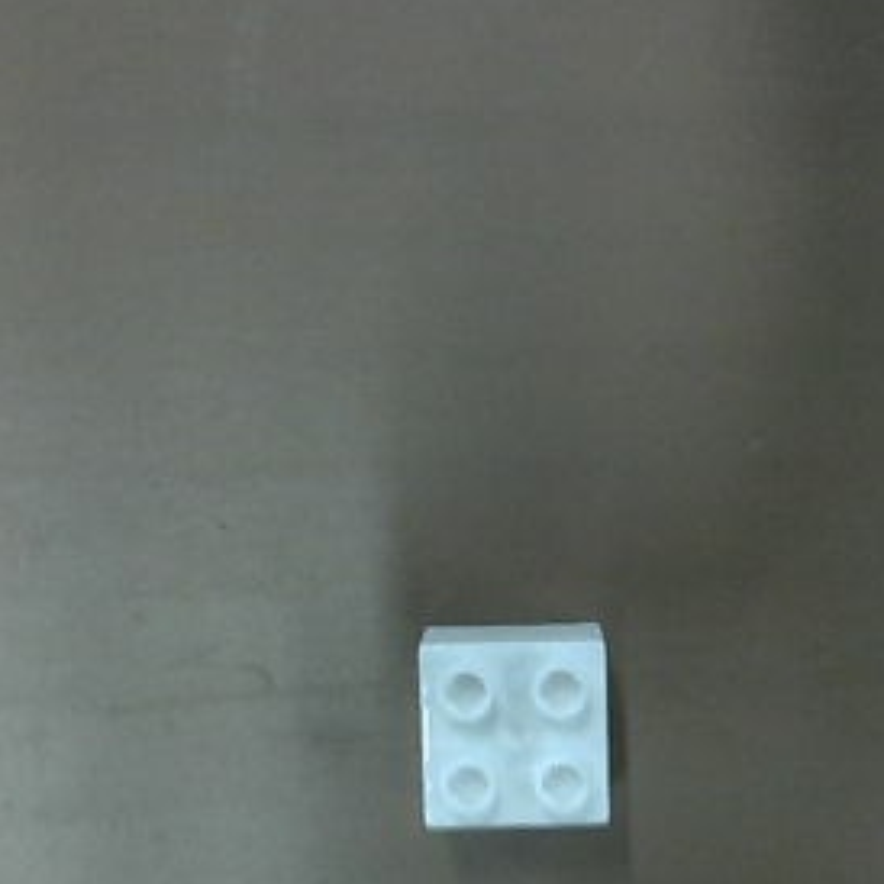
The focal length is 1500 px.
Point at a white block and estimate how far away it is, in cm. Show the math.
Pixel: (511, 692)
Opposite edges: (512, 628), (517, 828)
Apparent span = √((517 − 512)² + (828 − 628)²) = 200 px
True span ≈ 3.4 cm
Distance from the camera = focal length × true span ÷ apparent span = 1500 × 3.4 ÷ 200 = 25.5 cm
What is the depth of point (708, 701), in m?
0.274
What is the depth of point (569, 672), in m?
0.254
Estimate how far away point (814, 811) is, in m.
0.277
